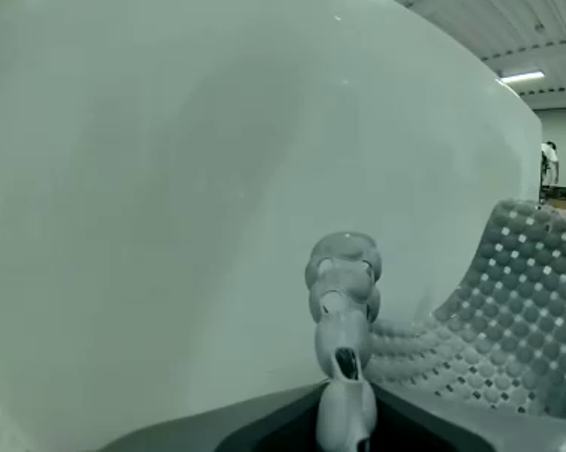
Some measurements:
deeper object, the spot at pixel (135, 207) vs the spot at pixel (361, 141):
The spot at pixel (361, 141)
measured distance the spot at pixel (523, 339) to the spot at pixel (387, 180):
25 cm
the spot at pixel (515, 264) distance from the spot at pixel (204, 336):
36 cm
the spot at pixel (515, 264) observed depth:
17 cm
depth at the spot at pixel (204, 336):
22 cm
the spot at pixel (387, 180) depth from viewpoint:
26 cm
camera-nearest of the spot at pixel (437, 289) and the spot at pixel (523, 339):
The spot at pixel (523, 339)
